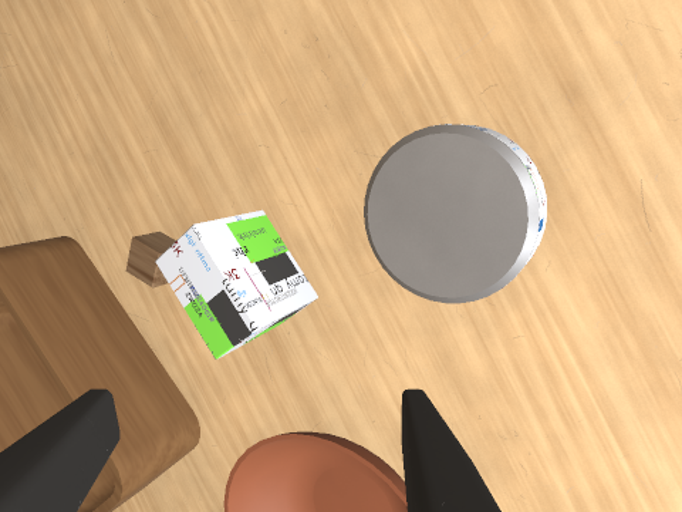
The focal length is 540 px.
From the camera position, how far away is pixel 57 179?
1.394ft

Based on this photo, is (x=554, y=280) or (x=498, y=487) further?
(x=498, y=487)

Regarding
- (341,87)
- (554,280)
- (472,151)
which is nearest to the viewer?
(472,151)

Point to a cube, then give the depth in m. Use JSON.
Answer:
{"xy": [147, 256], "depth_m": 0.359}

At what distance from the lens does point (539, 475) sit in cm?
29.0

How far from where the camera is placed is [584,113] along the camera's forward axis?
24.5cm

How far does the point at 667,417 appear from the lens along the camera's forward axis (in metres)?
0.25

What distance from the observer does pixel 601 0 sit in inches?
9.21

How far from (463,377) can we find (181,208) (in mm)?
216

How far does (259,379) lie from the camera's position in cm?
36.9

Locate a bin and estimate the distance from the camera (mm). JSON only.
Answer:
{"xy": [68, 347], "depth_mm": 370}

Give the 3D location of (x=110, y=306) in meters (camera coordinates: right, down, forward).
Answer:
(-0.174, 0.038, 0.412)

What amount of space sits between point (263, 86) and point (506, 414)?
0.765 feet

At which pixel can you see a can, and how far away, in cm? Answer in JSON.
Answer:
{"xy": [455, 212], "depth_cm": 24.7}

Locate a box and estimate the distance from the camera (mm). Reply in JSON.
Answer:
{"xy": [235, 279], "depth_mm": 286}

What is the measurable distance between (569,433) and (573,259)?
0.09 m

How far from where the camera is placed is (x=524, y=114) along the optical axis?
0.26m

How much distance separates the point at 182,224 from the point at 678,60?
0.30 metres

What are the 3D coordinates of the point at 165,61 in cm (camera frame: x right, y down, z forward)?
(-11.3, -12.6, 35.3)

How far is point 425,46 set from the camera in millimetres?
273
